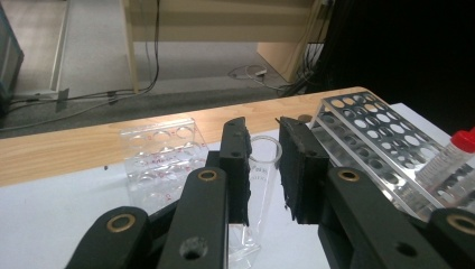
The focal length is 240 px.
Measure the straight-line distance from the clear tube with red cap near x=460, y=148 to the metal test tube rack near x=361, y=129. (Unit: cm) 10.2 centimetres
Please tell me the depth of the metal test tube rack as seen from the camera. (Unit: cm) 31.2 centimetres
